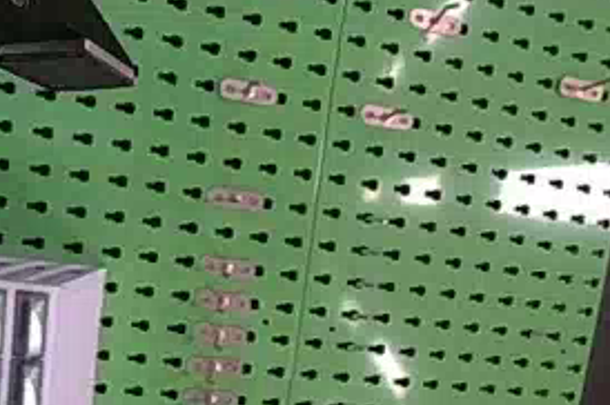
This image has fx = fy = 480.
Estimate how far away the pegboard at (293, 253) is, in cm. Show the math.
Real size ≈ 90.6 cm
Opposite edges: (10, 253), (608, 253)
Size in the image = 608 - 10 = 598 px
Distance from the camera = focal length · real size / size in the image = 480 · 90.6 / 598 = 72.7 cm
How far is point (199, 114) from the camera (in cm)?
66.3
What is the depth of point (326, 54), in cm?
68.3
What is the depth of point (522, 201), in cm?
76.1
